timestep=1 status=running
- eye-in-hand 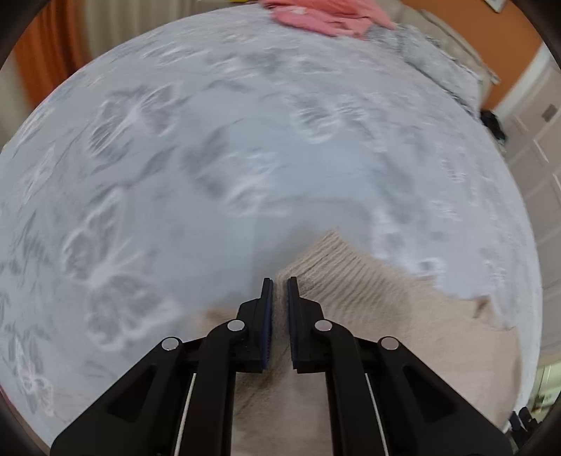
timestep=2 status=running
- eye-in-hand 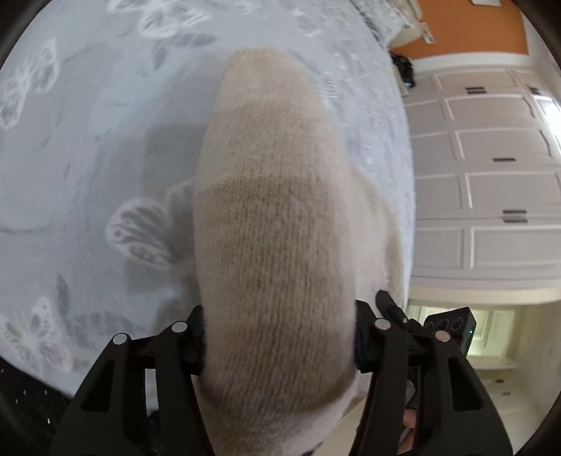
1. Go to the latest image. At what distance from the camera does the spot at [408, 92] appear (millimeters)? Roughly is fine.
roughly 1522 millimetres
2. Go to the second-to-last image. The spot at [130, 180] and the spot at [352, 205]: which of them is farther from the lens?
the spot at [352, 205]
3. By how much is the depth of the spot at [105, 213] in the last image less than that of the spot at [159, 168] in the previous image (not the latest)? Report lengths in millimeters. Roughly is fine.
58 millimetres
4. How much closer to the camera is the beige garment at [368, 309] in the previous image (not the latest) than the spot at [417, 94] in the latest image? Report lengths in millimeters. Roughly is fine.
1312 millimetres
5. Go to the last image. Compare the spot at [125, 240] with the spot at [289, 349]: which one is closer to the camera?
the spot at [289, 349]
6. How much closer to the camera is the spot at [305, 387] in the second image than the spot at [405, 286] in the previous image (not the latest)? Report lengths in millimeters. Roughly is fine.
103 millimetres
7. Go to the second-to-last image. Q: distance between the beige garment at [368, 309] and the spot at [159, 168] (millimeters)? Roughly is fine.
roughly 206 millimetres
